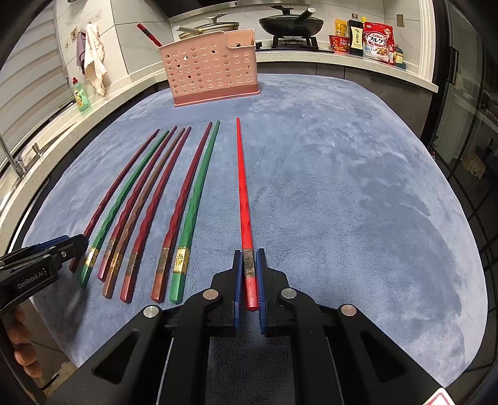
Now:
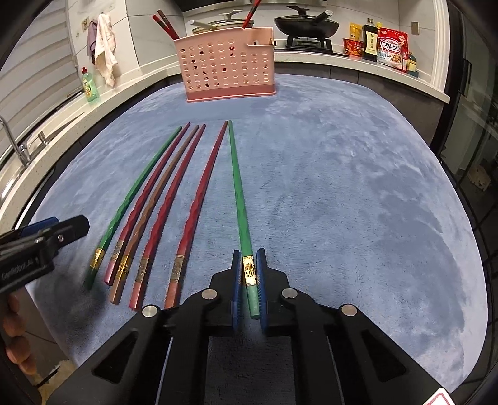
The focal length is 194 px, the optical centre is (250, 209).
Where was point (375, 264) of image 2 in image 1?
[356, 248]
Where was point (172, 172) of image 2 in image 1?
[159, 173]
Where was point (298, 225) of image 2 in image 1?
[277, 214]
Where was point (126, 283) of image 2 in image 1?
[118, 277]
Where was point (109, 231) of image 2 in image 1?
[102, 231]
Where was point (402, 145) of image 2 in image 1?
[386, 134]
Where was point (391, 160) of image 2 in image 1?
[373, 148]
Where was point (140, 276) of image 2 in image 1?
[130, 269]
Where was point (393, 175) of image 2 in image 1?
[375, 163]
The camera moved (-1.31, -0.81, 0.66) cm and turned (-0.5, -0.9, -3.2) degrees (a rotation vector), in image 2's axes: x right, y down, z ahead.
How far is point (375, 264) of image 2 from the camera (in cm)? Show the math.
Same point in image 1: (356, 248)
Lens distortion: too large to triangulate
Estimated depth ≈ 11.3 cm
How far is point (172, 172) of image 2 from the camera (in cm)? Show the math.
Same point in image 1: (159, 173)
Lens distortion: too large to triangulate
Estimated depth ≈ 19.2 cm
